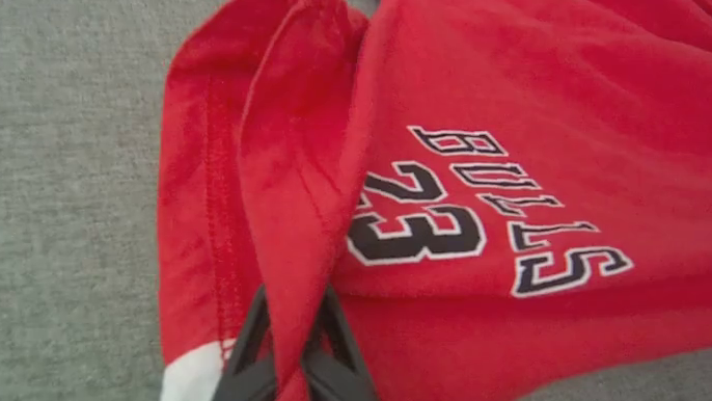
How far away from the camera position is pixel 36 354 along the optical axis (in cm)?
10.7

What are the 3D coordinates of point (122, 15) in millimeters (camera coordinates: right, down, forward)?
(-77, -62, 166)

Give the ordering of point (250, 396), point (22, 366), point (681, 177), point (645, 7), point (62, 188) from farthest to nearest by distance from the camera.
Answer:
point (645, 7) → point (681, 177) → point (62, 188) → point (22, 366) → point (250, 396)

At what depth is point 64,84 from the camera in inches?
5.69

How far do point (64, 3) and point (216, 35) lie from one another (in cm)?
6.5

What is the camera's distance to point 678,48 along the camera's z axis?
20.1 centimetres

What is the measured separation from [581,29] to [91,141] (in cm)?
17.9

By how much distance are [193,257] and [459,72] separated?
0.349 ft

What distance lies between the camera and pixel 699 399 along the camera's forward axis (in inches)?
5.92

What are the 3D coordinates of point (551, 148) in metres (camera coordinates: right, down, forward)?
(0.059, -0.016, 0.161)

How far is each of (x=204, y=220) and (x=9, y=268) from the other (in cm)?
4.8

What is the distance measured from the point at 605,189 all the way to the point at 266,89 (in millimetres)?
102

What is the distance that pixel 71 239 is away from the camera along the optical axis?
0.399 feet

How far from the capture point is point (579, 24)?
0.207 m

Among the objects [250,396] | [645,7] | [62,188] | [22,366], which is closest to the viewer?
[250,396]

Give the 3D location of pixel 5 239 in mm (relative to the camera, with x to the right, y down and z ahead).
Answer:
(-86, 9, 117)

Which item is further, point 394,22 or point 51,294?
point 394,22

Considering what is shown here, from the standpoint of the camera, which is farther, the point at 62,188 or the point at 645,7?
the point at 645,7

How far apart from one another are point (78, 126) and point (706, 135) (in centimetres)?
21.2

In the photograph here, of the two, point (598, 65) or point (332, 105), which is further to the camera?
point (598, 65)

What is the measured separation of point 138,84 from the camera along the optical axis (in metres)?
0.151

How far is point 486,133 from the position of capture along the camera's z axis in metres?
0.156

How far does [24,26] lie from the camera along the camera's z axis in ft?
0.504
